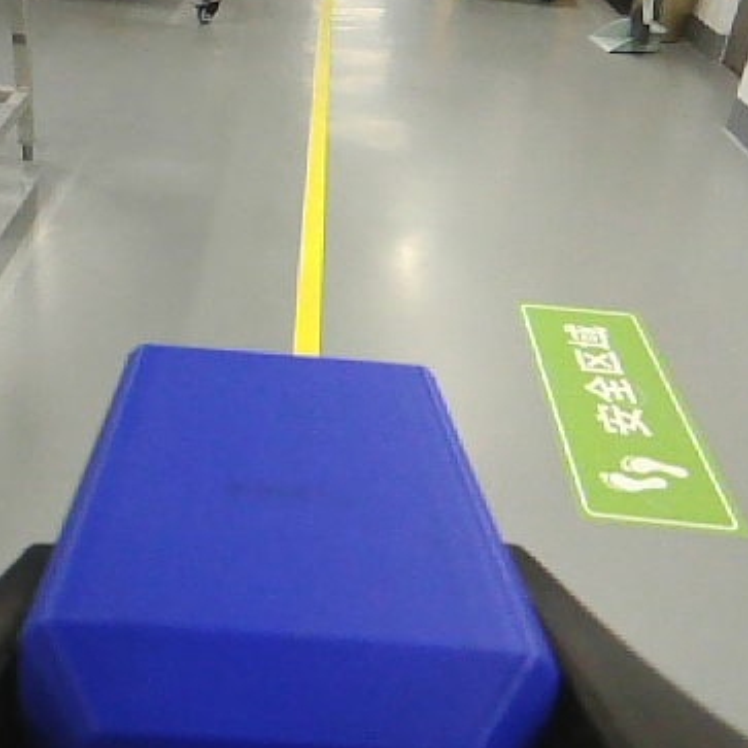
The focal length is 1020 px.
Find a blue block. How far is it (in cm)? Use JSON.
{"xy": [281, 524], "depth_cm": 10.6}
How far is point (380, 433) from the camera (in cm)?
12.8
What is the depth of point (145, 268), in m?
2.37
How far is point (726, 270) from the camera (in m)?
2.63
